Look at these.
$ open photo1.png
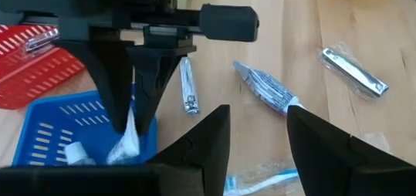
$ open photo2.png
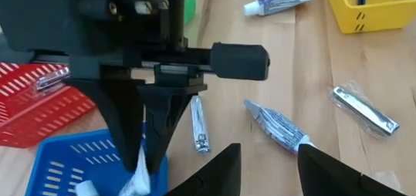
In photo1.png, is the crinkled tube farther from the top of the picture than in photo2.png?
No
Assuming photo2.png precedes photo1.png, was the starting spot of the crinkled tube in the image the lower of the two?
Yes
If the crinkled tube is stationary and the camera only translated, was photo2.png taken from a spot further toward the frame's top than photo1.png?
Yes
